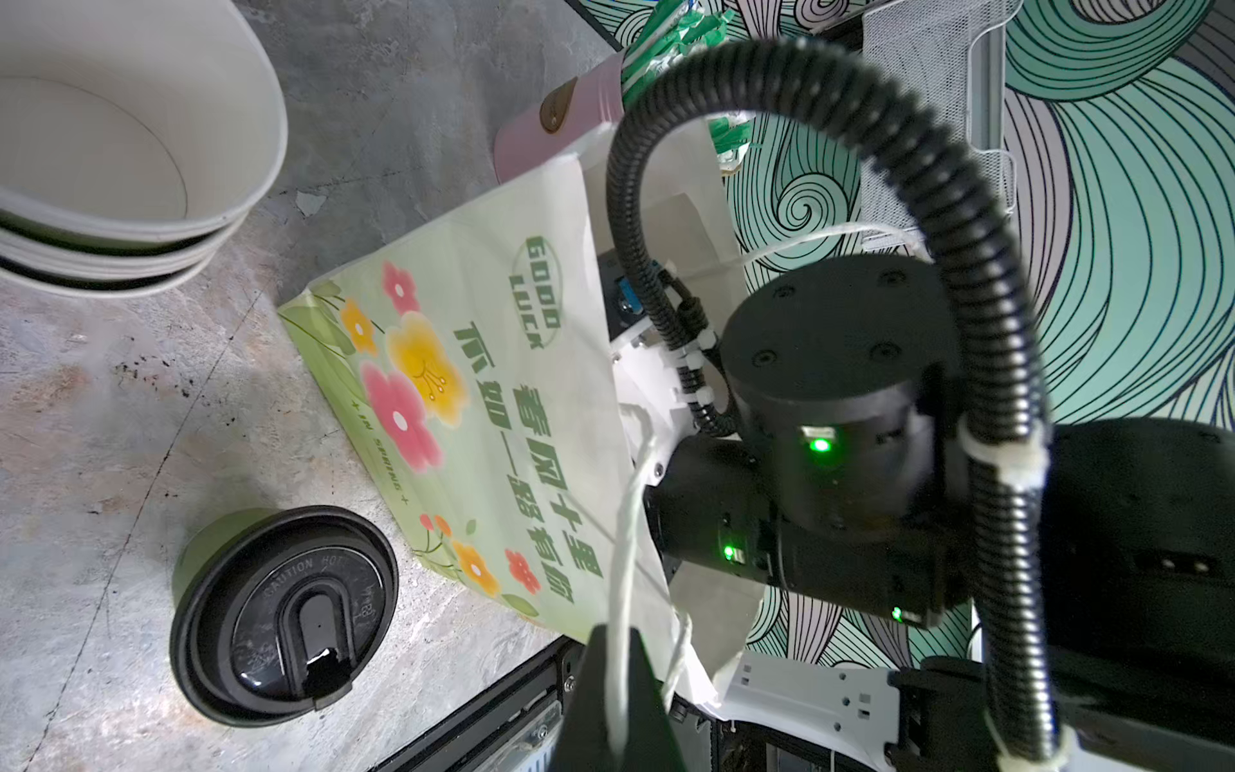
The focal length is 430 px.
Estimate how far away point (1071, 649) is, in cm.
11.5
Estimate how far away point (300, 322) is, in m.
0.270
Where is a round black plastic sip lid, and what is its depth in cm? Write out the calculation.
Position in the image: (285, 612)
Edges: (206, 564), (361, 669)
Span in the image = √((361 - 206)² + (669 - 564)²) = 187 px
Actual span ≈ 8.0 cm
Distance = focal length × actual span / span in the image = 430 × 8.0 / 187 = 18.4 cm
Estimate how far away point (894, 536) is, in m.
0.126
